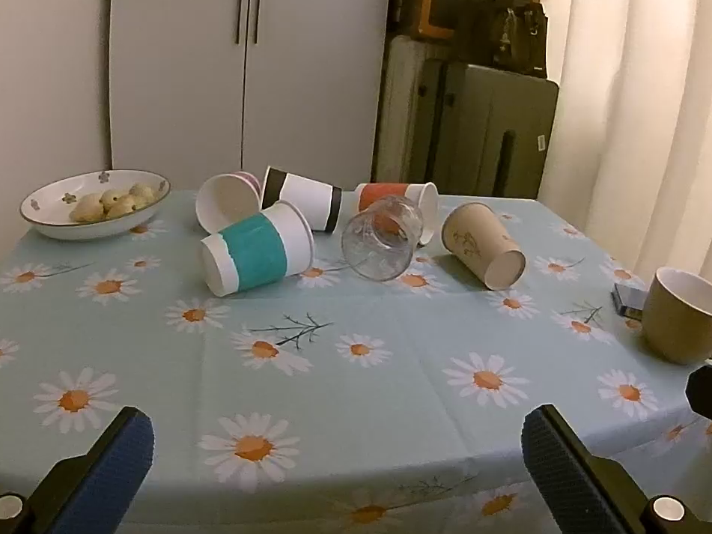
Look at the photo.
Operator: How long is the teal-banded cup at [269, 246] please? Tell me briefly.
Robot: I make the teal-banded cup at [269, 246] about 10.2 cm.
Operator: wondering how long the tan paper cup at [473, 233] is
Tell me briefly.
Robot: I'd put the tan paper cup at [473, 233] at 10.3 cm.
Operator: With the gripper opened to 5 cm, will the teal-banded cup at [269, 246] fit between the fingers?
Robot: No.
